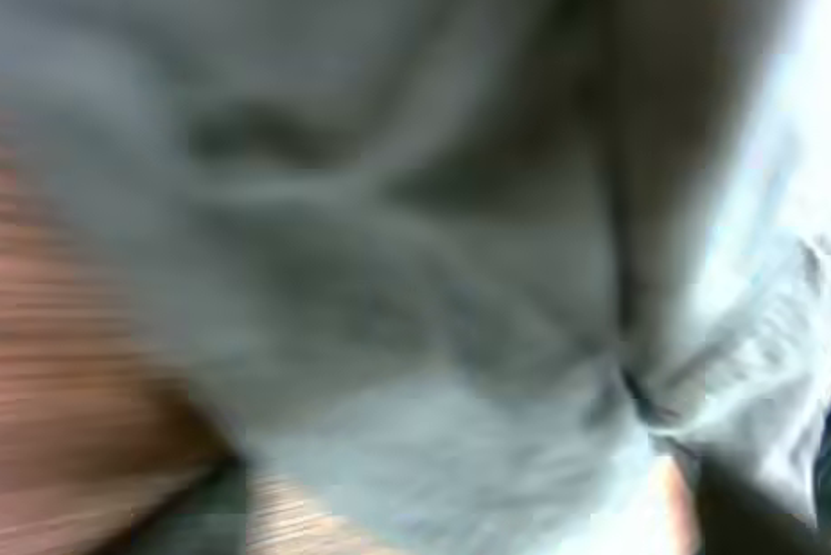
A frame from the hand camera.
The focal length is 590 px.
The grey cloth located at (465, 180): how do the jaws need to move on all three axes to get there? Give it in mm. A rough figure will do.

1 mm to the left, 42 mm up and 21 mm forward, gripper frame.

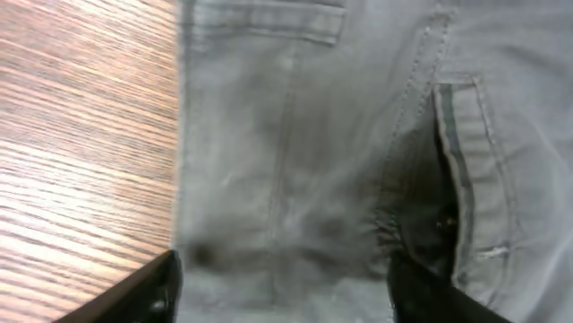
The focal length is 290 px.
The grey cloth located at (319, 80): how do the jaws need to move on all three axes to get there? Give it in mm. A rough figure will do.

13 mm to the right, 51 mm up and 44 mm forward, gripper frame.

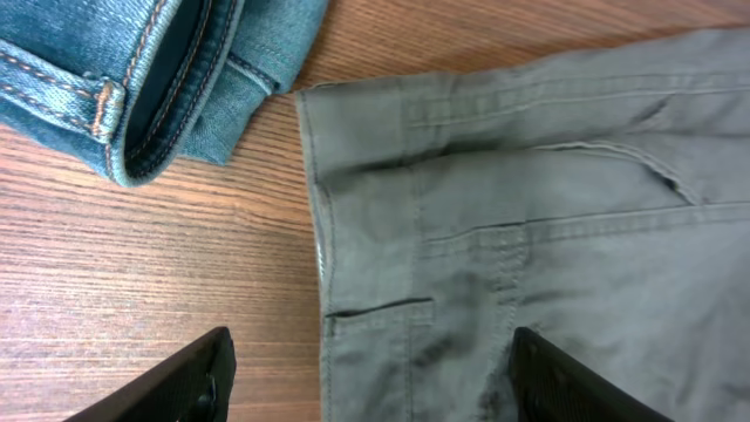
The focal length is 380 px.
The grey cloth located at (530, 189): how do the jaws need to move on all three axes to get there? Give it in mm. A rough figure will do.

74 mm to the right, 2 mm up and 97 mm forward, gripper frame.

